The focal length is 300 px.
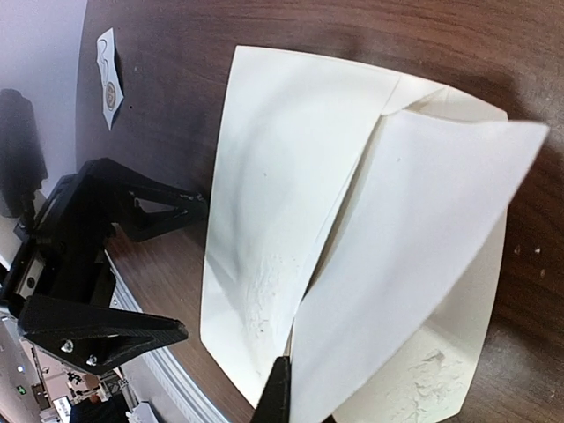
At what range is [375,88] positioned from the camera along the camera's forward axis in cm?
9.5

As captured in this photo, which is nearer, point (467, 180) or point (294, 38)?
point (467, 180)

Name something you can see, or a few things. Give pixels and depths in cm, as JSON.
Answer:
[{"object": "small white card", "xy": [107, 75], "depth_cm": 27.7}, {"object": "paler sheet", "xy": [413, 264], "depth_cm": 8.8}]

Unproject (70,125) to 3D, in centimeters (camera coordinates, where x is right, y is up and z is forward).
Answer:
(-44.6, 17.3, 48.9)

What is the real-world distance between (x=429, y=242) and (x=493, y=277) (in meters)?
0.026

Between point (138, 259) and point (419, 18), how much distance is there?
32.6cm

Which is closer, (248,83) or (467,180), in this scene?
(467,180)

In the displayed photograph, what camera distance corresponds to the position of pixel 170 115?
0.635 feet

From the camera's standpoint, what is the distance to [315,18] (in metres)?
0.105

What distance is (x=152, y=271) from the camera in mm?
274

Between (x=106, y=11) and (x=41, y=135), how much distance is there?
337mm

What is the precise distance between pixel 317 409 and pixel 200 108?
0.535ft

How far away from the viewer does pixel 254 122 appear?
137 mm

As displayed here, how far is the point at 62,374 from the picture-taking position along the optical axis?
8.467 ft

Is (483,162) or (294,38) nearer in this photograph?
(483,162)

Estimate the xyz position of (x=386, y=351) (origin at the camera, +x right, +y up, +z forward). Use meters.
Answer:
(0.033, -0.047, 0.089)

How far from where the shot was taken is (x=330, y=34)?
103 mm

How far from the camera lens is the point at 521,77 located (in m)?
0.063
